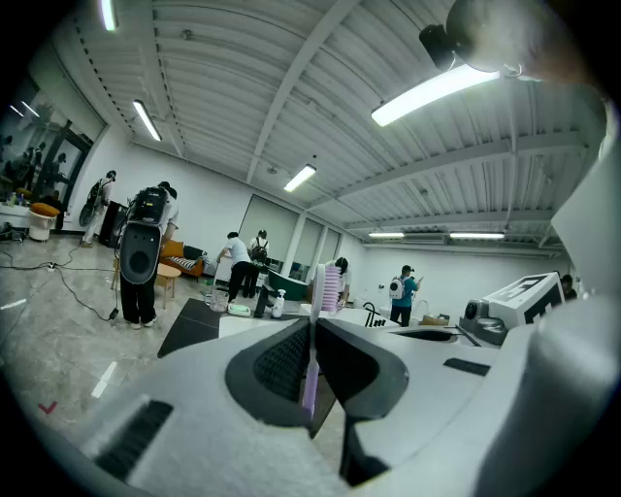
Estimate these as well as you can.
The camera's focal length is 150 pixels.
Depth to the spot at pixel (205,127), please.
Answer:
Close to 186.7 cm.
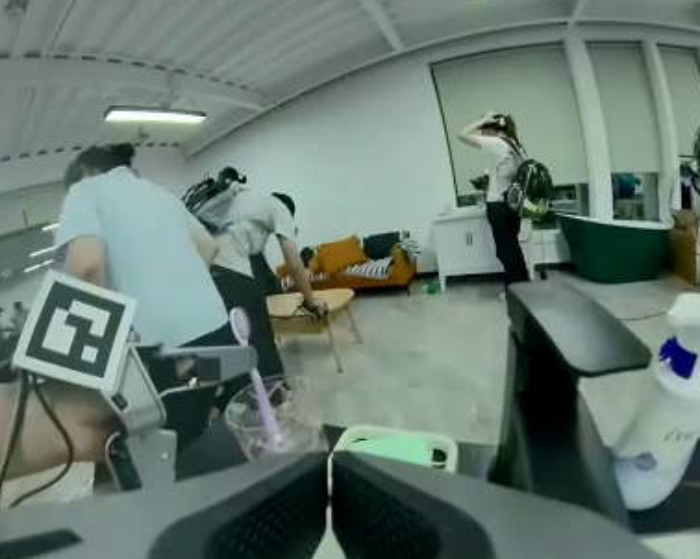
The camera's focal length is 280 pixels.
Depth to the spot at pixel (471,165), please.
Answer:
Close to 304.4 cm.
